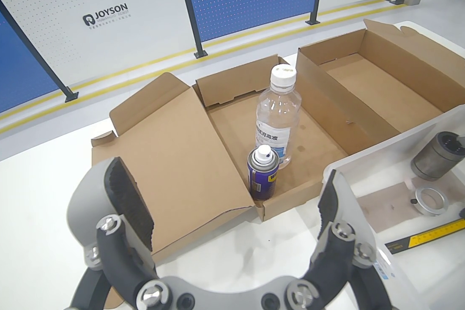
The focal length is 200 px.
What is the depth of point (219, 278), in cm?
28.6
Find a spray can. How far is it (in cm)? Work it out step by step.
Location: (263, 161)
Opposite edges: (248, 172), (276, 172)
Apparent size = 276 - 248 = 28 px
Physical size ≈ 3.8 cm
Depth = focal length * physical size / apparent size = 200 * 3.8 / 28 = 27.1 cm
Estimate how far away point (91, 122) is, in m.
1.822
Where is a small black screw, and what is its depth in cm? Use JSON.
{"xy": [270, 302], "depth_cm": 6.1}
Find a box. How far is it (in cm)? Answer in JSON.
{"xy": [400, 72], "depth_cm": 46.4}
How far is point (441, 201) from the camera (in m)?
0.293
